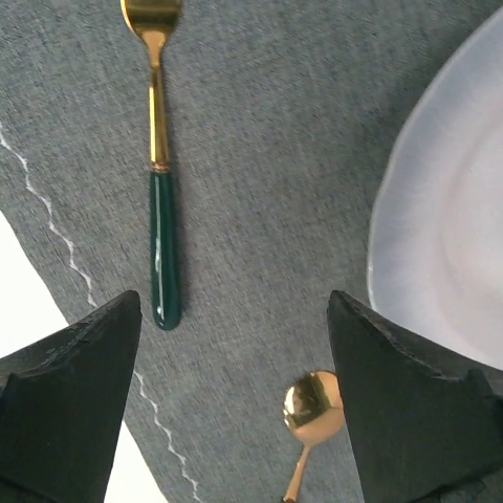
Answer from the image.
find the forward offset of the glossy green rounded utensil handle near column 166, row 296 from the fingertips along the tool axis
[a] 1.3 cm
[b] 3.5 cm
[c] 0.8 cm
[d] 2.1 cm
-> b
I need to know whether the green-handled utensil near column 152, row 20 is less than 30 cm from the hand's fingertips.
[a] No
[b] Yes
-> b
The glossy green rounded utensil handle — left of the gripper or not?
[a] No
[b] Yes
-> b
